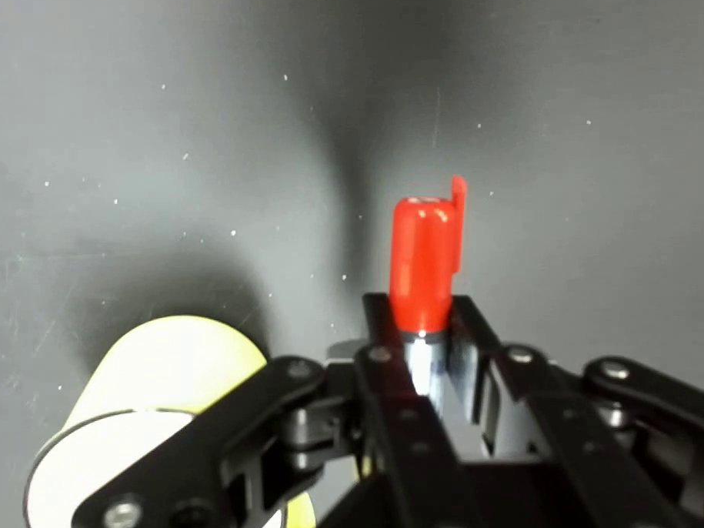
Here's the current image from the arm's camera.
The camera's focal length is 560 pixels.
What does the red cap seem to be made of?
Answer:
The red cap seems to be made of plastic.
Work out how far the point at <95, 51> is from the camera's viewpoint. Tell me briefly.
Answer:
From where the picture was taken, the point at <95, 51> is about 21.9 cm away.
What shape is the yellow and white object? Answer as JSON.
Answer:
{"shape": "cylindrical"}
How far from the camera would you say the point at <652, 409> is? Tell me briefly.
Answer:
Looking through the camera, the point at <652, 409> is about 11.2 cm away.
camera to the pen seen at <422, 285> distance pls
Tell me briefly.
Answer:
Seen from the camera, the pen seen at <422, 285> lies at a depth of 15.8 cm.
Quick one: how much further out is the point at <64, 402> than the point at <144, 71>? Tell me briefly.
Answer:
The point at <64, 402> sits deeper in the scene than the point at <144, 71>, by 5.3 cm.
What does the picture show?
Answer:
A black robotic gripper holds a marker with a red cap above a dark gray surface, with a yellow and white rounded object at the lower left.
